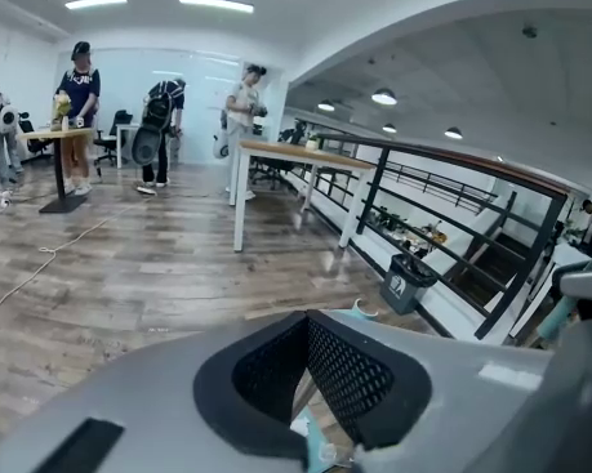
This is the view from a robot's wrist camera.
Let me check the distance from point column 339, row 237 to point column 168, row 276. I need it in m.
Approx. 1.474m
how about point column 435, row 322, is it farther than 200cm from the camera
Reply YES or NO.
NO
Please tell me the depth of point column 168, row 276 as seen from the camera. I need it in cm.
Approx. 102.7cm
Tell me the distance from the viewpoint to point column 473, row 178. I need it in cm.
Approx. 476.2cm
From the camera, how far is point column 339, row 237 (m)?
Approx. 1.902m
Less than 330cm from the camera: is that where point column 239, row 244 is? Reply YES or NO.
YES
